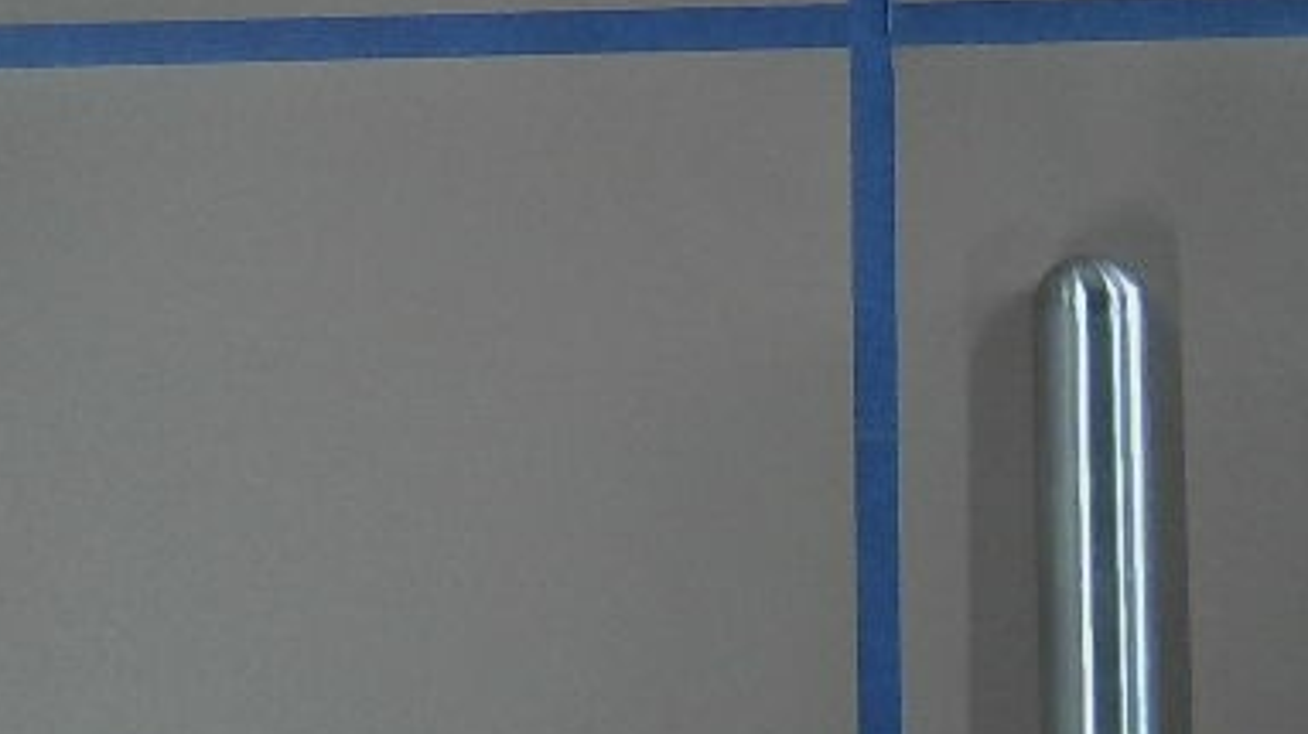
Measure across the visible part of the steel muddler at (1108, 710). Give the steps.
Physical size ≈ 2.6 cm
Edges: (1043, 710), (1162, 710)
Size in the image = 1162 − 1043 = 119 px
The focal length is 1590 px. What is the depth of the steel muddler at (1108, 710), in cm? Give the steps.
Distance from the camera = focal length × physical size / size in the image = 1590 × 2.6 / 119 = 34.7 cm
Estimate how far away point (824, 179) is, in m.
0.363
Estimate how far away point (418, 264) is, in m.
0.367
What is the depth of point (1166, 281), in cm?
36.0
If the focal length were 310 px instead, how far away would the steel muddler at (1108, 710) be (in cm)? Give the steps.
Distance from the camera = focal length × physical size / size in the image = 310 × 2.6 / 119 = 6.8 cm
